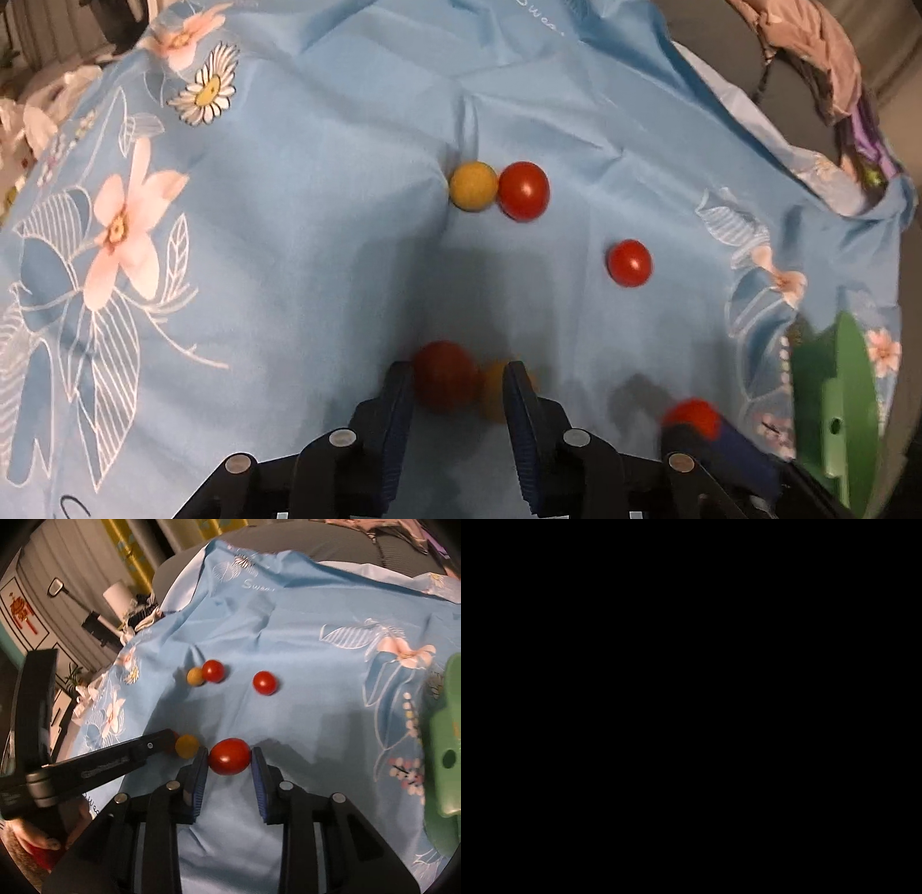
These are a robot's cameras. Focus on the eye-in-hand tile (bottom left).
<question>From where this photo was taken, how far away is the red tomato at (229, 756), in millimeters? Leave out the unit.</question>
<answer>113</answer>
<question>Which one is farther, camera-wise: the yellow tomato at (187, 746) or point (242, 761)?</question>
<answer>yellow tomato at (187, 746)</answer>
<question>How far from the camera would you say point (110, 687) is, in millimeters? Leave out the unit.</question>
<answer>321</answer>
